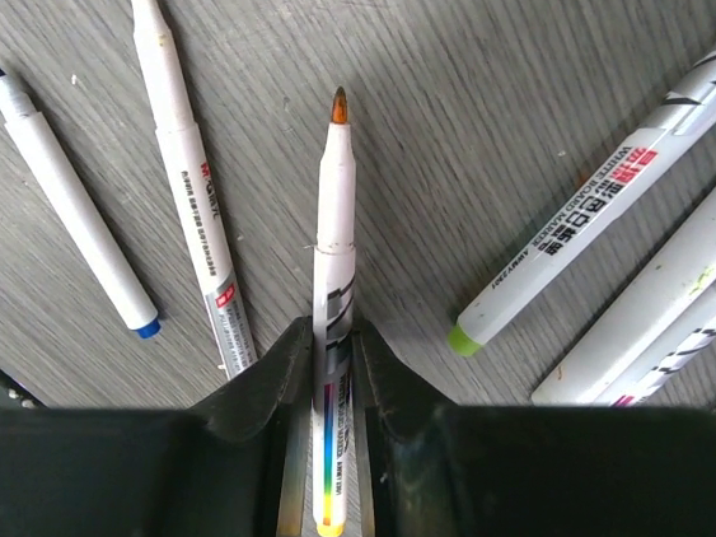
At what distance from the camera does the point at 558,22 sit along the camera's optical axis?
0.321 feet

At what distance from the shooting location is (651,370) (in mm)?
131

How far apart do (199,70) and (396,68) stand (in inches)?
1.79

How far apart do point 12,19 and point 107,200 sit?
48 millimetres

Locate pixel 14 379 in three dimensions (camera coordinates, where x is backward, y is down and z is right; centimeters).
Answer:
(-19.6, 4.5, -14.0)

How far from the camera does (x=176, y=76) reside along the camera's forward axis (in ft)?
0.363

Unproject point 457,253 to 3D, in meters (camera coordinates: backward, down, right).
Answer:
(-0.131, -0.004, 0.026)

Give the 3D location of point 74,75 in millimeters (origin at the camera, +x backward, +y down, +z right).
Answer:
(-119, -47, -69)

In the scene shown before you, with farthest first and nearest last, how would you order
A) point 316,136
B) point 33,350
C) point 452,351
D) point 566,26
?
point 33,350 > point 452,351 > point 316,136 > point 566,26

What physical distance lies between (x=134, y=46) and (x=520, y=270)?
105 millimetres

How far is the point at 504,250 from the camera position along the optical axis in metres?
0.129

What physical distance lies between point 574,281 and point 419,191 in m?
0.047

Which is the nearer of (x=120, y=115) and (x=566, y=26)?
(x=566, y=26)

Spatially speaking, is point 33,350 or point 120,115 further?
point 33,350

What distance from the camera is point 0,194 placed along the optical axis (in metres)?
0.143

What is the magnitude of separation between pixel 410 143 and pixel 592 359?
0.076 m

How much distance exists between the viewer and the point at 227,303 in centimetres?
14.1

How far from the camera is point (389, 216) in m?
0.128

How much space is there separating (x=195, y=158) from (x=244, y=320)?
53 mm

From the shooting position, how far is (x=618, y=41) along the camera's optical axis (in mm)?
98

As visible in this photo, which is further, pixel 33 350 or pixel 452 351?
pixel 33 350

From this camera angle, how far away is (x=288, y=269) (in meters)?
0.143

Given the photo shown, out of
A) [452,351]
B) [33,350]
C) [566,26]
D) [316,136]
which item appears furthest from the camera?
[33,350]
